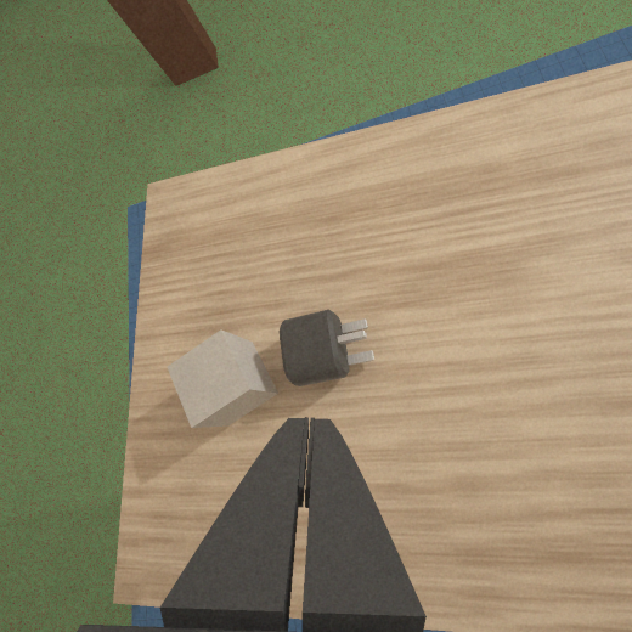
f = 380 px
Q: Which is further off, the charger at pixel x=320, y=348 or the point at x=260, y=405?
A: the point at x=260, y=405
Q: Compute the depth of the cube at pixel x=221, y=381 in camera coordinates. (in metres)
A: 0.238 m
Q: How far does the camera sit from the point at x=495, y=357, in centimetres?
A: 23.5 cm
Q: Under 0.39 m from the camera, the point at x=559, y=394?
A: yes
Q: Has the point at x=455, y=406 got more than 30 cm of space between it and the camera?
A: no
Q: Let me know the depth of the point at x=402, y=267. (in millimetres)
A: 267 mm
